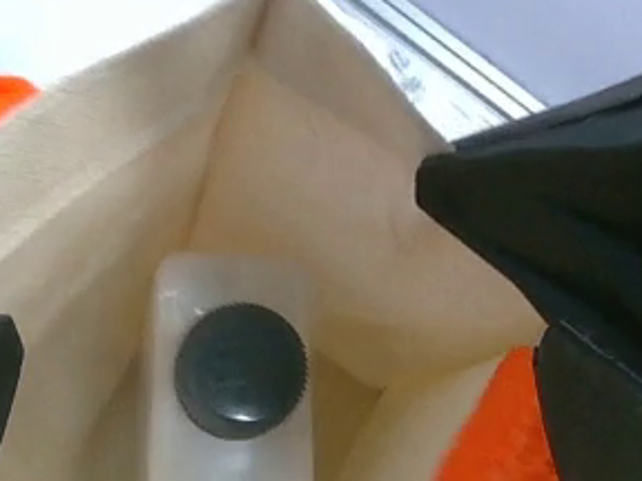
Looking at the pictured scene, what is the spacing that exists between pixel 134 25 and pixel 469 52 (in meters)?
0.25

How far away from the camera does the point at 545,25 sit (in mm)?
547

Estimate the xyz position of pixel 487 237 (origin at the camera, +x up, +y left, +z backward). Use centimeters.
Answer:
(0.1, -3.3, -17.3)

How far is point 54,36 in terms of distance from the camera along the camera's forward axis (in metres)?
0.41

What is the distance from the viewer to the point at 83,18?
41.5 centimetres

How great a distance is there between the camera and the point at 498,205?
0.16 meters

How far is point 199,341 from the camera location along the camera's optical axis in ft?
0.77

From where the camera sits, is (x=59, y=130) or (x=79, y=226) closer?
(x=59, y=130)

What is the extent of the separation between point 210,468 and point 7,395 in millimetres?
97

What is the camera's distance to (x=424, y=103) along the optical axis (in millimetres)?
496

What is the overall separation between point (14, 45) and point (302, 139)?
244 millimetres

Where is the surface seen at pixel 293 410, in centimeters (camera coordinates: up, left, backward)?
(-4.7, 0.8, -23.8)

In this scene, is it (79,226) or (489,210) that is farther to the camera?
(79,226)

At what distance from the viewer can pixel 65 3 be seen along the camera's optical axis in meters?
0.42

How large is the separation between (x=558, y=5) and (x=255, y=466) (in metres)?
0.39

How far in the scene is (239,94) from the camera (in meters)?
0.21

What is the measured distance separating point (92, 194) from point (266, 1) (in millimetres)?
56

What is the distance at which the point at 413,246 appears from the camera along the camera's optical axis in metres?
0.22

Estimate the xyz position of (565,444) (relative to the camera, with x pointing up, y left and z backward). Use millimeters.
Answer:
(-32, -39, -139)

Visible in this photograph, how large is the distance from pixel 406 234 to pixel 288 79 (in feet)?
0.17
